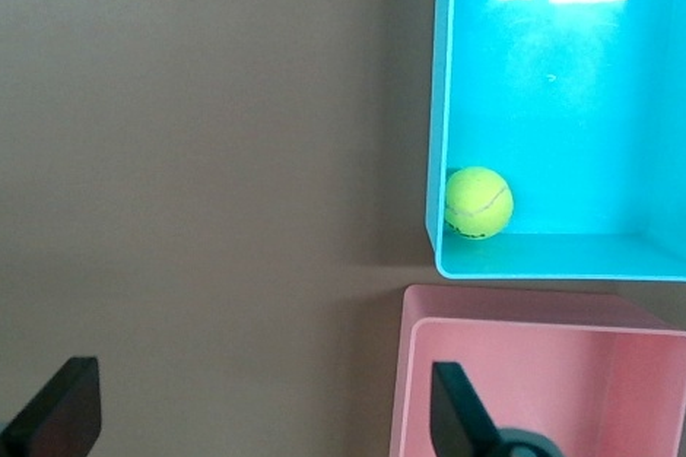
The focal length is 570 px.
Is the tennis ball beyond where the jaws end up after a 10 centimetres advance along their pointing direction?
Yes
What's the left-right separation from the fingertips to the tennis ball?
Right by 16.8 centimetres
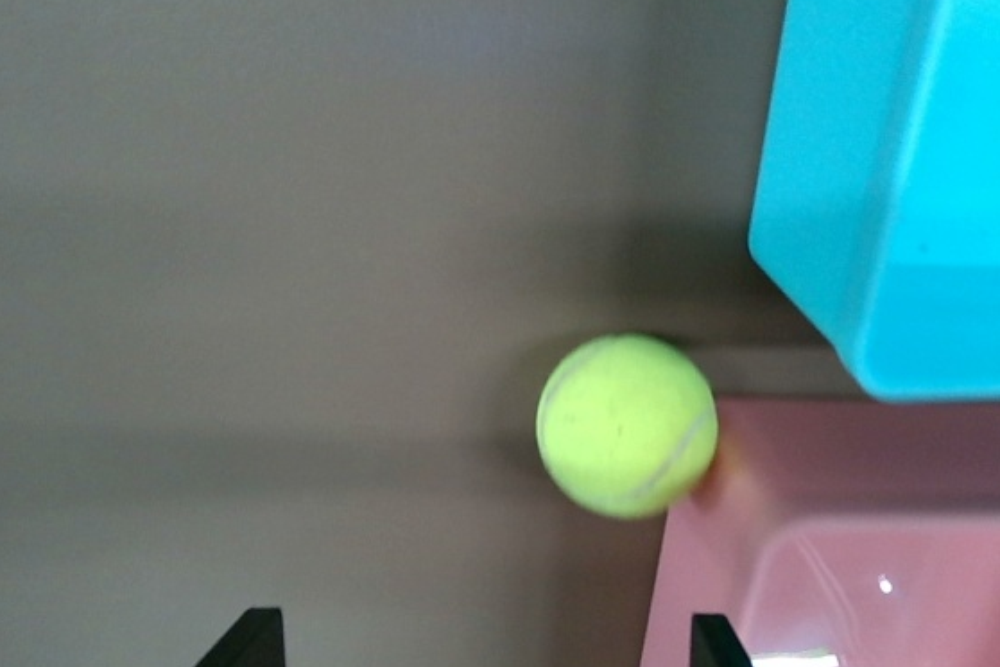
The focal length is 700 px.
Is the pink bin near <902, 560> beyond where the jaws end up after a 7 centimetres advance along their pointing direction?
Yes
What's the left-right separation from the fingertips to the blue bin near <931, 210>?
Right by 17.1 centimetres
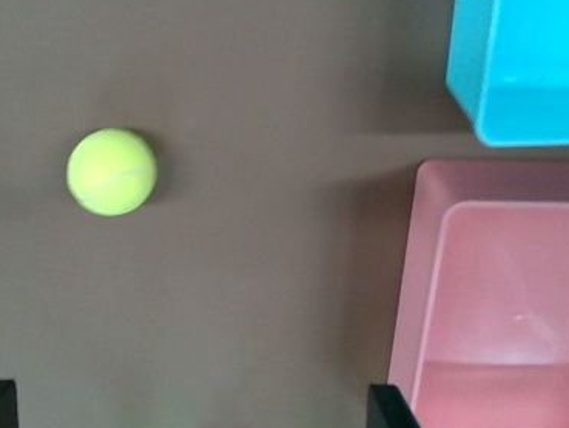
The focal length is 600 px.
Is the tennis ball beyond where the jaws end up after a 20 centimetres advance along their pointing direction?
Yes
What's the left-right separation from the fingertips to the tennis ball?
Left by 7.9 centimetres
